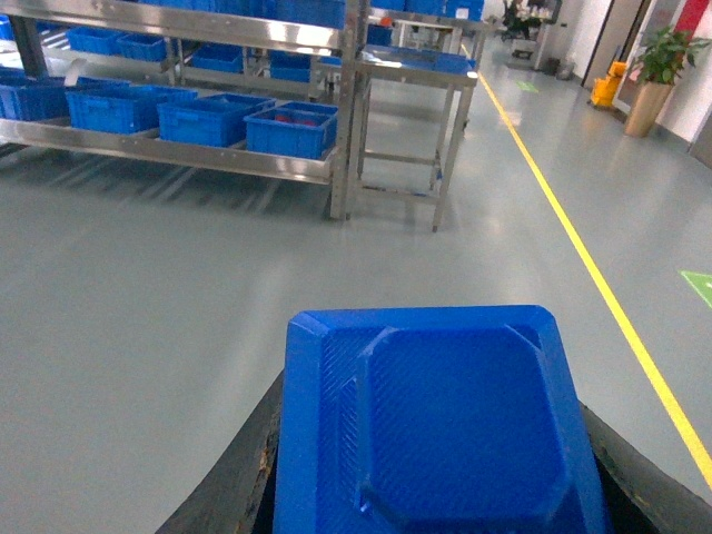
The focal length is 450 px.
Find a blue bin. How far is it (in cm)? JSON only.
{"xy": [431, 422], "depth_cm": 6.4}
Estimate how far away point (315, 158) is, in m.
2.039
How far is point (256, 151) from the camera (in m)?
2.042
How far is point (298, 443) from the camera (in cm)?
6.5
